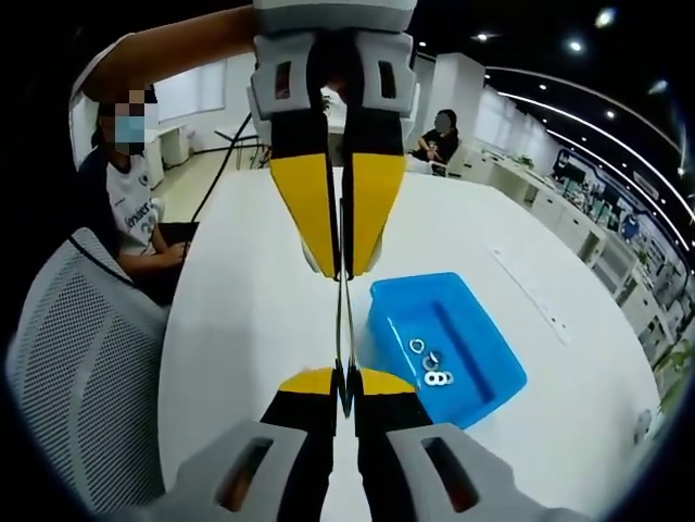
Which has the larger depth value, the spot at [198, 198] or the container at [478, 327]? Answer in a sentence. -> Seen from the camera, of the spot at [198, 198] and the container at [478, 327] the further one is the spot at [198, 198].
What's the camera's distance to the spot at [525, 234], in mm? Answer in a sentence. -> Relative to the camera, the spot at [525, 234] sits at a depth of 565 mm.
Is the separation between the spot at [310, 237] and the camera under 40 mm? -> no
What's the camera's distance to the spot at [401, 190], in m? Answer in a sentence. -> The spot at [401, 190] sits 0.616 m from the camera.
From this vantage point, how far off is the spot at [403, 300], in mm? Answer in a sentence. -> The spot at [403, 300] sits 268 mm from the camera.
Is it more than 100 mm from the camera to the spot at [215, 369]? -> yes
